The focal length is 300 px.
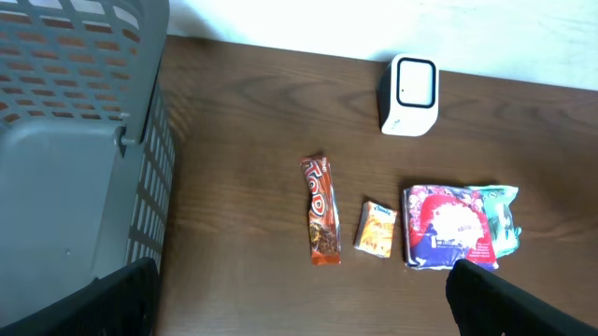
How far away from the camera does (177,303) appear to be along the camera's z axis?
0.406m

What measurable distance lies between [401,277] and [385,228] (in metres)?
0.085

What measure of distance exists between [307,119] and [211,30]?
0.764 feet

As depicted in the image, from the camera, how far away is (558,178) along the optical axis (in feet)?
1.943

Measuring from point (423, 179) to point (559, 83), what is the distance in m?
0.438

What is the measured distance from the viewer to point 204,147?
1.602ft

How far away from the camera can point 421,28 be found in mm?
523

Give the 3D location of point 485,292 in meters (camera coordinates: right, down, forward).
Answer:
(0.047, 0.032, 0.077)

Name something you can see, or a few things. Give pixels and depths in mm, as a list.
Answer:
- bag [448, 227]: 446 mm
- scanner [410, 93]: 510 mm
- bar [320, 222]: 456 mm
- orange packet [376, 229]: 456 mm

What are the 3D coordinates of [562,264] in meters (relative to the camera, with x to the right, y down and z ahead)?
(0.460, 0.169, 0.528)

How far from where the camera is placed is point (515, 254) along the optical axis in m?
0.518

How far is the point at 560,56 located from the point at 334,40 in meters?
0.450

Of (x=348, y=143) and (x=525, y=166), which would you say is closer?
(x=348, y=143)

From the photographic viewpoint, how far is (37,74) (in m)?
0.343

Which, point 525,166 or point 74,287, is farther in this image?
point 525,166

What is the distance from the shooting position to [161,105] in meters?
0.336

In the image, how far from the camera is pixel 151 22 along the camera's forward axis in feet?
0.763

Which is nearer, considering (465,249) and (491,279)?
(491,279)
